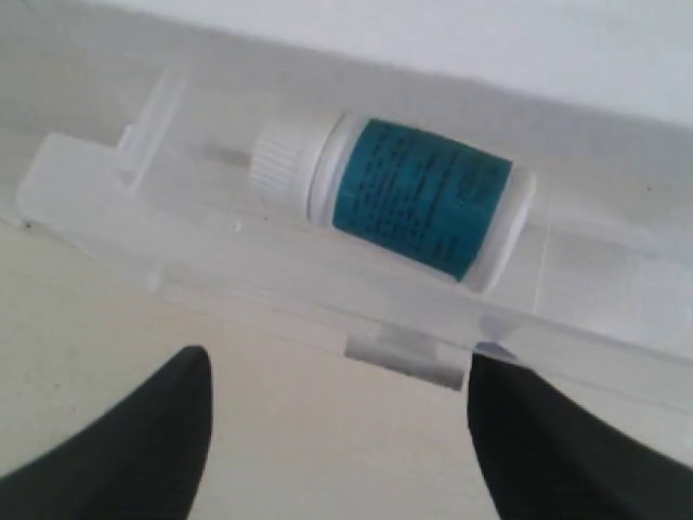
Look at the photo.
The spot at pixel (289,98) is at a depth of 11.3 cm.
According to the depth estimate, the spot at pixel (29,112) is 18.6 cm from the camera.
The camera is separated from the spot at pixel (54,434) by 30.8 cm.
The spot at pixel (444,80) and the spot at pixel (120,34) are 6.7 cm apart.
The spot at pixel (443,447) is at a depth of 29.4 cm.
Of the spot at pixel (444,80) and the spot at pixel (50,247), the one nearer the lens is the spot at pixel (444,80).
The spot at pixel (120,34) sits 11.1 cm from the camera.
